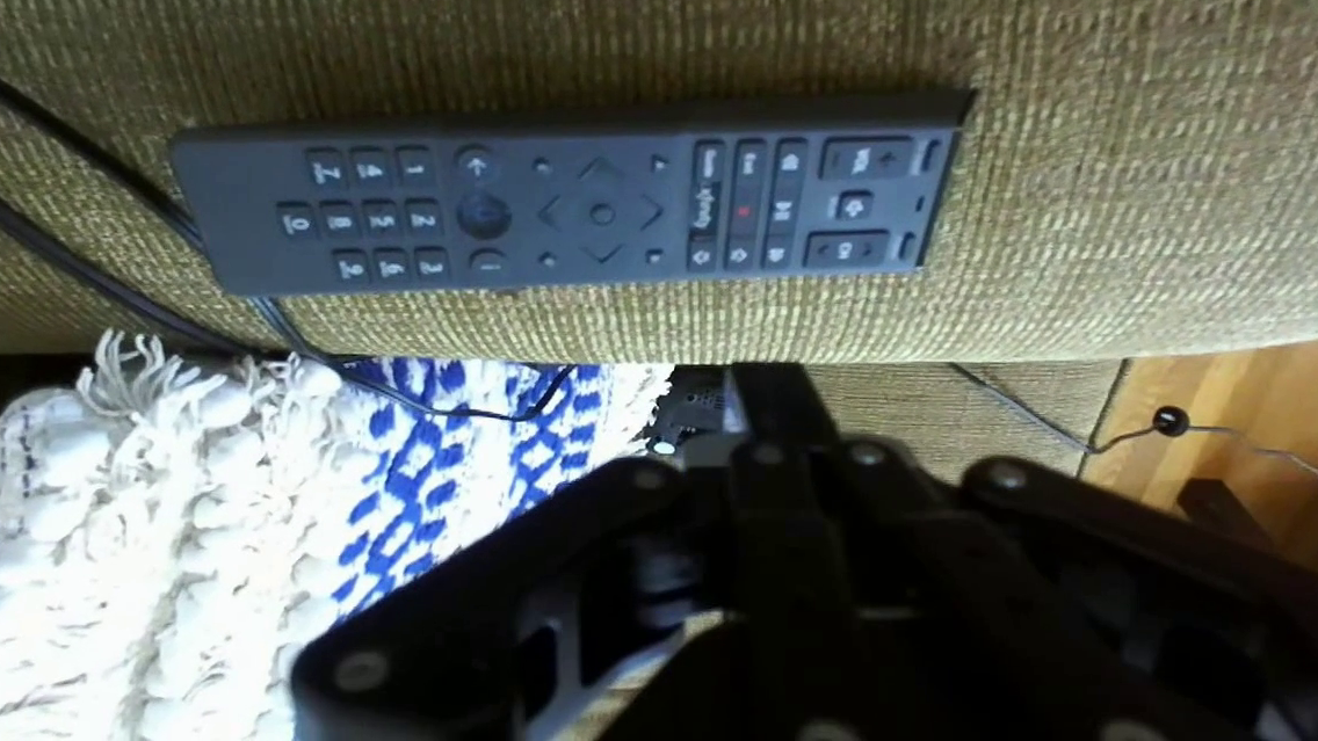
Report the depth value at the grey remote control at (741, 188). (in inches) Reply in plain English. In camera coordinates, the grey remote control at (741, 188) has a depth of 7.6 in.
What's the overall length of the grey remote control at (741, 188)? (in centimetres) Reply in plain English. Tip to tip, the grey remote control at (741, 188) measures about 16.9 cm.
